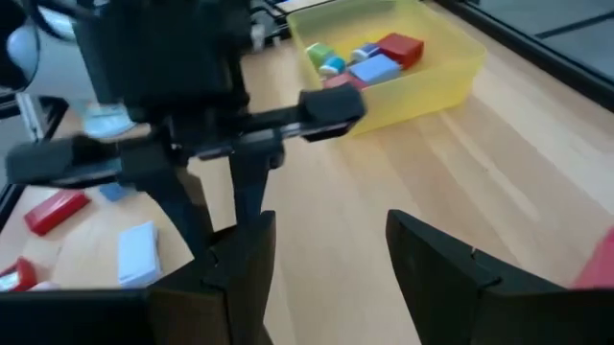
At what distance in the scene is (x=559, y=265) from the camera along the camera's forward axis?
0.24m

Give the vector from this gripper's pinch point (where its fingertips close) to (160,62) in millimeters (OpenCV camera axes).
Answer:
(-64, -58, 6)

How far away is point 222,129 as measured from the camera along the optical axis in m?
0.17

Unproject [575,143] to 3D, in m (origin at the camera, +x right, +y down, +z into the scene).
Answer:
(0.274, -0.028, 0.314)

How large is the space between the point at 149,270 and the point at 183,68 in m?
0.24

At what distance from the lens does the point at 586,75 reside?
35.5cm

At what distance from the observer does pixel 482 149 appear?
0.33 m

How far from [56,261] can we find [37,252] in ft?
0.11

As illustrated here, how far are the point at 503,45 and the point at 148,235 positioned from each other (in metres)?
0.53

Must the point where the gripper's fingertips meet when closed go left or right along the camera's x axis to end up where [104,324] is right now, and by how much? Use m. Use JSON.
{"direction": "left", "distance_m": 0.034}

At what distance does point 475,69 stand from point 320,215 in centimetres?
23.6

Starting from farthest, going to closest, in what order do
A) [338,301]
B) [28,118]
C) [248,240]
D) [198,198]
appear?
[28,118]
[338,301]
[198,198]
[248,240]

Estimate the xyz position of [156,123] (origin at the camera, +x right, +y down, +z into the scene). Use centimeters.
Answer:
(-7.7, -2.5, 16.2)

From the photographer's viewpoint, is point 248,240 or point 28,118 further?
point 28,118

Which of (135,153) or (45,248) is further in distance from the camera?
(45,248)

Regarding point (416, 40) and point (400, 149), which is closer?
point (400, 149)

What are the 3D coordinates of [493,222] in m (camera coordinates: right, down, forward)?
(0.166, 0.046, 0.274)

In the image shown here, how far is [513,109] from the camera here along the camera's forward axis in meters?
0.36

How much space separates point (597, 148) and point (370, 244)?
0.813ft

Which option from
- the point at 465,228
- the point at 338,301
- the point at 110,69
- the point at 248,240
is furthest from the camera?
the point at 465,228

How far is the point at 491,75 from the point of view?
16.14 inches

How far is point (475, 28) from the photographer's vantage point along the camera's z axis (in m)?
0.50

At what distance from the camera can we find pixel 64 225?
36.4cm

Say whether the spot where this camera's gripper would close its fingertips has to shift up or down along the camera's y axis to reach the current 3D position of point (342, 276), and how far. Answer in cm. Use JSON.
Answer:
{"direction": "down", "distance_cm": 7.2}

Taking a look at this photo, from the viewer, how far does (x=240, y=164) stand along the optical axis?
160 mm

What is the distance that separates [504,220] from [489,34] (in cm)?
33.9

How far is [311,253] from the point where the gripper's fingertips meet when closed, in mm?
186
